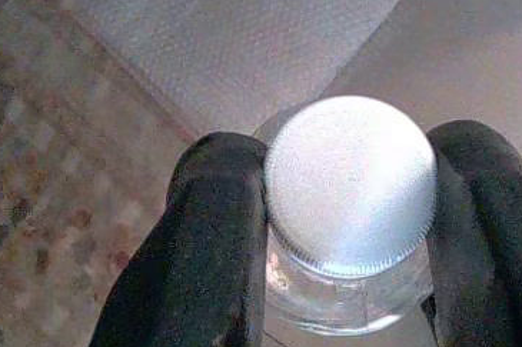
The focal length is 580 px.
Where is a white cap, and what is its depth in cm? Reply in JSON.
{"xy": [349, 163], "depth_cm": 8.8}
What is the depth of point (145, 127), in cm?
70.5
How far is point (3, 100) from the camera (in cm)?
74.9
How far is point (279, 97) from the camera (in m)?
0.67
